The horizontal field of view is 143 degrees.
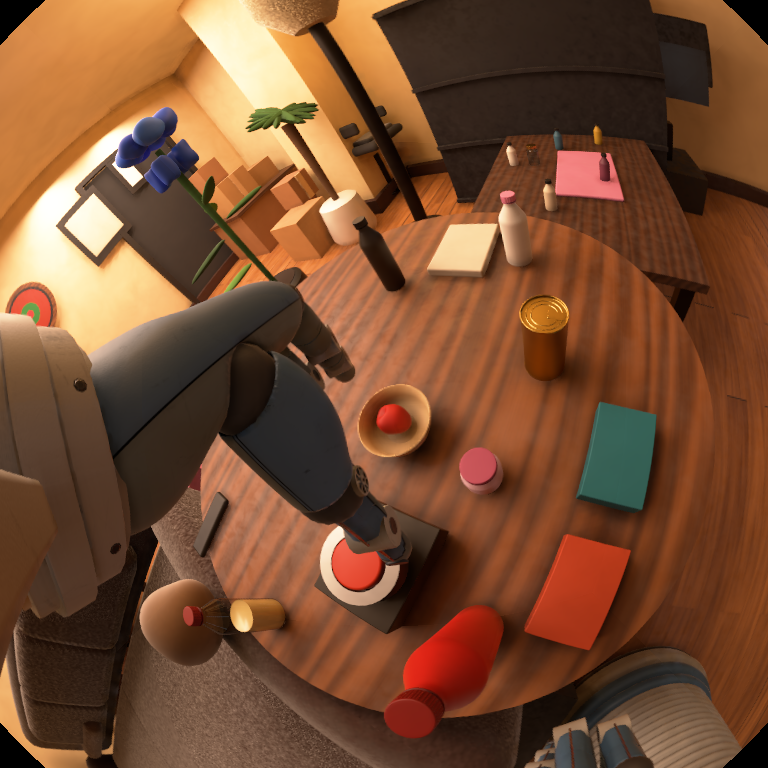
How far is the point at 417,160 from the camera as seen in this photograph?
8.663 feet

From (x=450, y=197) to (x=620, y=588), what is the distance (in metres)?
2.743

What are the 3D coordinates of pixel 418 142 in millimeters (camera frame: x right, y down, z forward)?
(347, -2428, 2428)

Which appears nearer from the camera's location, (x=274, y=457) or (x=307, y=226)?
(x=274, y=457)

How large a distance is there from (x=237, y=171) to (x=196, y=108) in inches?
63.14

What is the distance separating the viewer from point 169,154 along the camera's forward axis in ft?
3.550

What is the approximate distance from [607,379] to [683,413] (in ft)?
0.460

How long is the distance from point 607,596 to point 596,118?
2.210m

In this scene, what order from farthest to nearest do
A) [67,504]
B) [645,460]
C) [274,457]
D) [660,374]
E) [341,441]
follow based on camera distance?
[660,374] > [645,460] > [341,441] > [274,457] > [67,504]

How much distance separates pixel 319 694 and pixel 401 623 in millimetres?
245

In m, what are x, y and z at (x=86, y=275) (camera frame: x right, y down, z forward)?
(-3.344, -1.219, 2.156)

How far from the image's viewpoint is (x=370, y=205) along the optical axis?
2.526 meters

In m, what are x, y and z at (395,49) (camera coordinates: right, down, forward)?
(0.072, -2.106, 1.114)

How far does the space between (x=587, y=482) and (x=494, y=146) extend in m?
2.196

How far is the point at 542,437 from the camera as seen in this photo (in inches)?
15.53

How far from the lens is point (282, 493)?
13.1cm

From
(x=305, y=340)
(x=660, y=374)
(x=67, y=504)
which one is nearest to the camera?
(x=67, y=504)

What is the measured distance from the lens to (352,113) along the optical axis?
198.2 cm

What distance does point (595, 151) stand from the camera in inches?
40.78

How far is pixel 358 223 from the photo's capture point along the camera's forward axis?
0.541m

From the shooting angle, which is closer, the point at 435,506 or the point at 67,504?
the point at 67,504

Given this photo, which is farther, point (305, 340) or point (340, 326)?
point (340, 326)

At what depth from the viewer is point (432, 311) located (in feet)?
1.976
